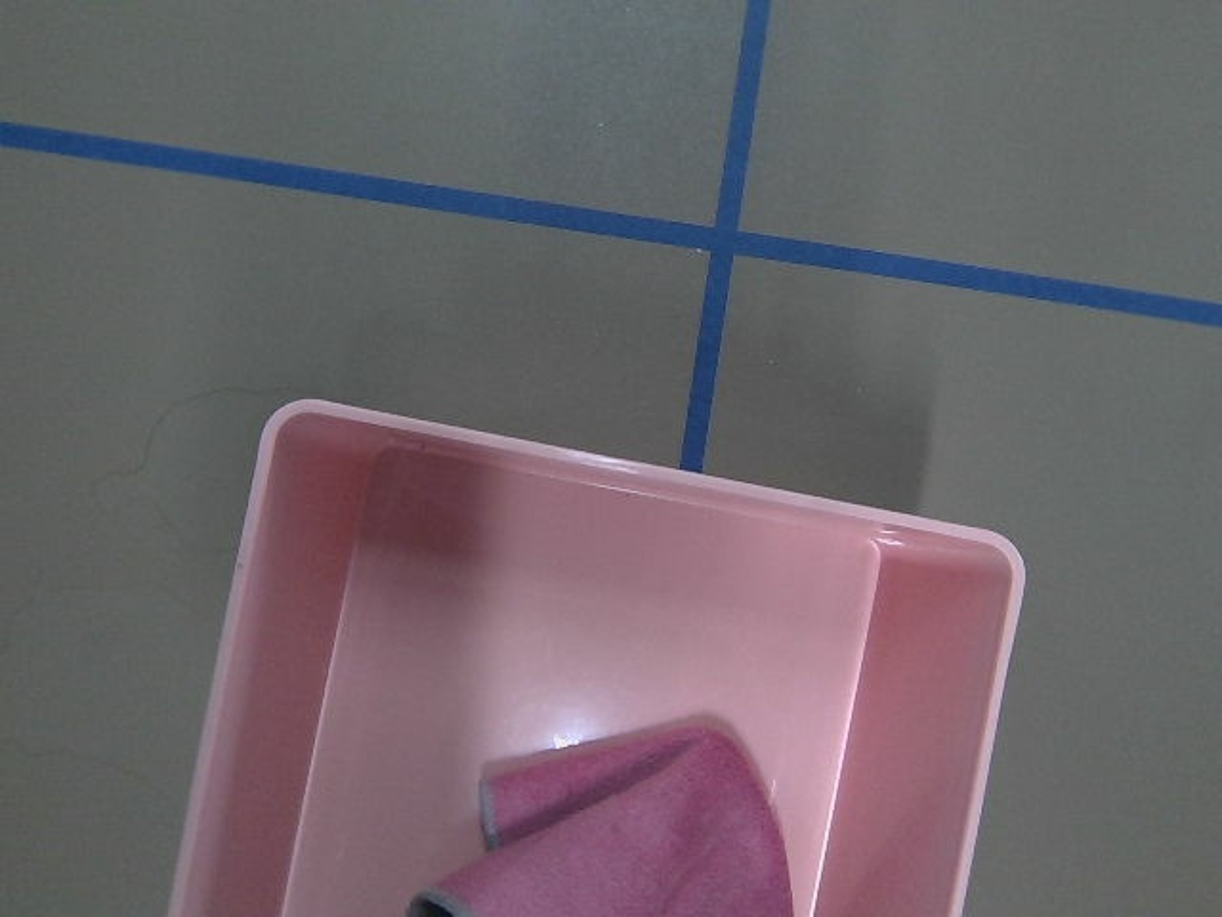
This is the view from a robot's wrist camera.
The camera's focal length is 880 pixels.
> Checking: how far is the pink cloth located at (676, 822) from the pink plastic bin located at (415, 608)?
roughly 0.138 meters
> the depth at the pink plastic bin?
roughly 0.375 meters
